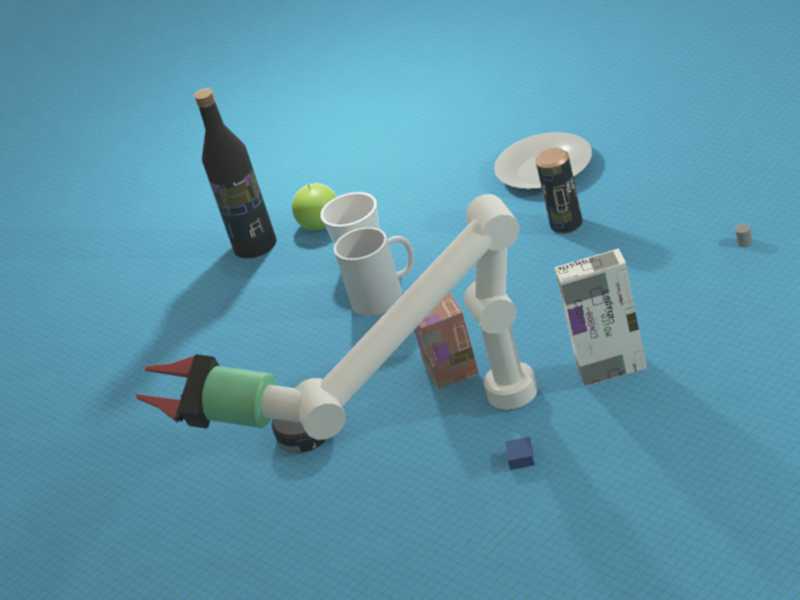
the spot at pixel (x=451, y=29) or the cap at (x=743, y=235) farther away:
spot at pixel (x=451, y=29)
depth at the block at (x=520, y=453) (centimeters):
254
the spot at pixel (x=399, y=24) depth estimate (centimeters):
366
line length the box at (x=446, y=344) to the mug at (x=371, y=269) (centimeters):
23
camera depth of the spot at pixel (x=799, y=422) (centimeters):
249
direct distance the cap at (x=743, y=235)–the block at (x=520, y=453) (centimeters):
54
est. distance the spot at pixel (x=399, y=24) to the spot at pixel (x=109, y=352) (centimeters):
102
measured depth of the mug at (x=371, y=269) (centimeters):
286
